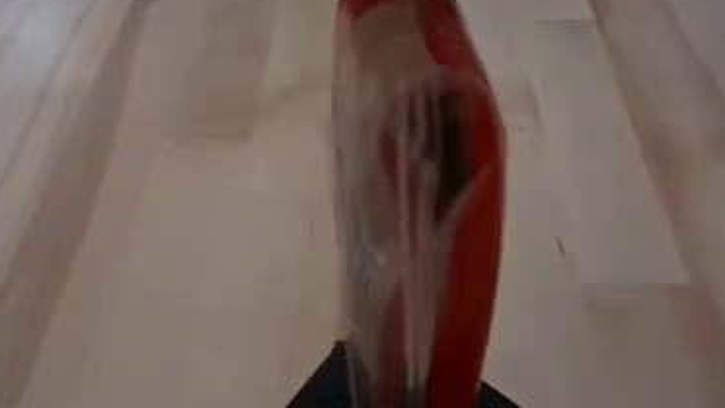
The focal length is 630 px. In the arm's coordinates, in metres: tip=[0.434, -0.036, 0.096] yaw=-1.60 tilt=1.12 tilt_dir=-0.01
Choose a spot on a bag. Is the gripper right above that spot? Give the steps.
Bag: pixel (410, 399)
Going straight down, the gripper lands at: (393, 376)
Gap right in the picture ~ 0.000 m
Gap up in the picture ~ -0.022 m
Picture right, in the arm's axes = (cos(yaw), sin(yaw)) = (cos(-1.60), sin(-1.60)) = (-0.029, -1.000)
Picture up, in the arm's axes = (-sin(yaw), cos(yaw)) = (1.000, -0.029)
Move = gap right * picture right + gap up * picture up = 0.000 * (-0.029, -1.000) + (-0.022) * (1.000, -0.029) = (-0.022, 0.001) m
Target = tip + move = (0.434, -0.036) + (-0.022, 0.001) = (0.412, -0.035) m
Length of the move = sqrt((-0.022)**2 + 0.001**2) = 0.022 m
Lined up (within 0.02 m)? 0.022 >= 0.02, so no
